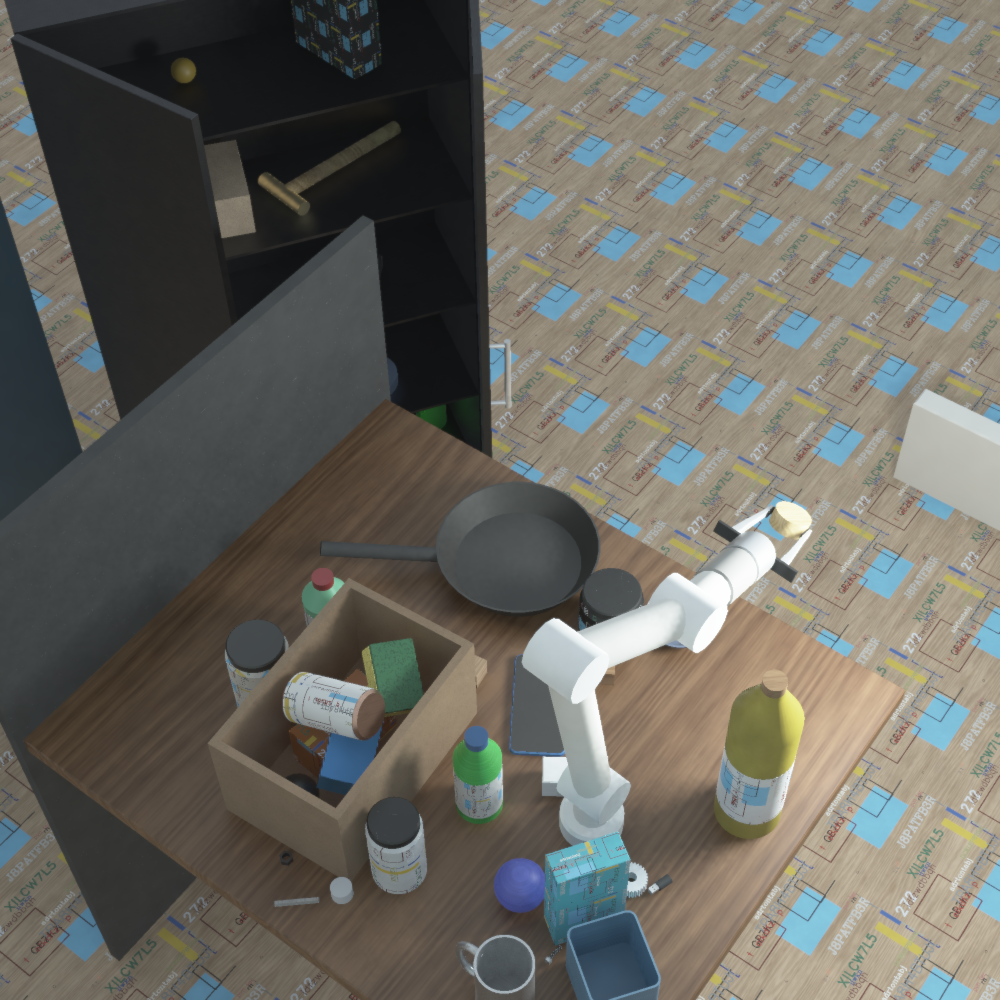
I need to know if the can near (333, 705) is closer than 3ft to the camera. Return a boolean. false
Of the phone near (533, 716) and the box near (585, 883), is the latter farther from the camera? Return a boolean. false
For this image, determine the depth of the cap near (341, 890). 6.8ft
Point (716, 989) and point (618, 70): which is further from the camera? point (618, 70)
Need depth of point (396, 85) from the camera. 8.7ft
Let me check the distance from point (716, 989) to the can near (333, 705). 3.5ft
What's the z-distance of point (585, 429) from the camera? 11.6ft
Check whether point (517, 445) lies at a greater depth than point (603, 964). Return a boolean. true
